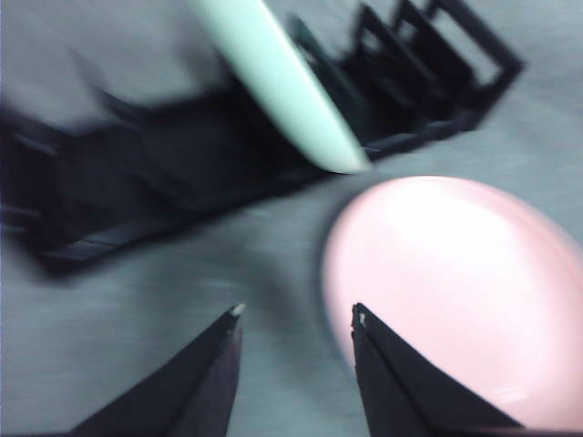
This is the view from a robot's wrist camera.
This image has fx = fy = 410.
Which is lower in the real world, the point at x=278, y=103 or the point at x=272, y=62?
the point at x=278, y=103
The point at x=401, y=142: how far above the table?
around 1.9 centimeters
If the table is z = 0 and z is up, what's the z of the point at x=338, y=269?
around 2.0 centimeters
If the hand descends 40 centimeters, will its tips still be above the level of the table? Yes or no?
no
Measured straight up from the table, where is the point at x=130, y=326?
around 0.0 centimeters
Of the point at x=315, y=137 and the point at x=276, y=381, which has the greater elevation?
the point at x=315, y=137
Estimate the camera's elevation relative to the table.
around 28.4 centimeters
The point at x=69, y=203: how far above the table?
around 1.8 centimeters
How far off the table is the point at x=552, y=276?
around 2.1 centimeters
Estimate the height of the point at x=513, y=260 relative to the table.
around 1.5 centimeters
